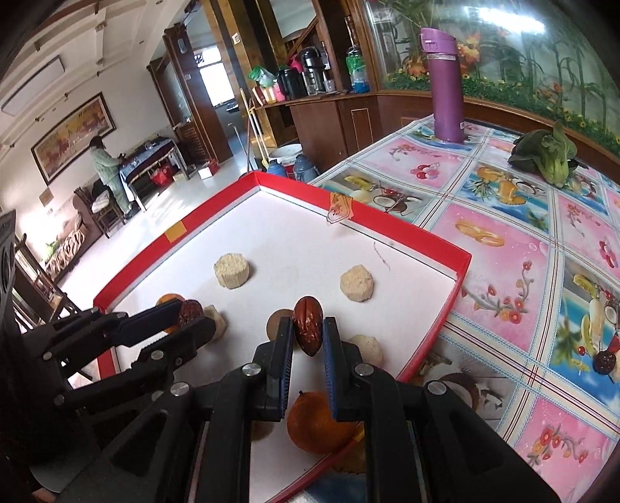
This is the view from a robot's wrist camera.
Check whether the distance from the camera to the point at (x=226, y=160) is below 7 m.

yep

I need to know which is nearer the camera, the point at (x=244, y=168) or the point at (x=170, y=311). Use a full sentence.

In this photo, of the point at (x=244, y=168) and the point at (x=170, y=311), the one closer to the camera is the point at (x=170, y=311).

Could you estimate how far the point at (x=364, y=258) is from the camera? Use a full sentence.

The z-distance from the camera to the point at (x=364, y=258) is 0.19 m.

